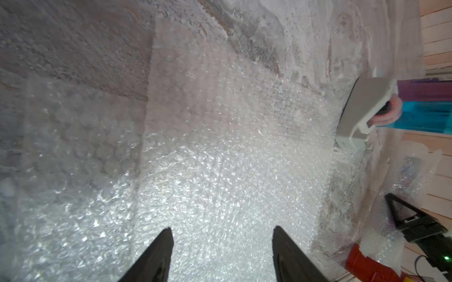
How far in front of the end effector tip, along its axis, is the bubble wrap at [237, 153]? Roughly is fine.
Approximately 0.09 metres.

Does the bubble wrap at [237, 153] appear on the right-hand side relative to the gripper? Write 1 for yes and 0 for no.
1

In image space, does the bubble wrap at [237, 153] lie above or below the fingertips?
Above.

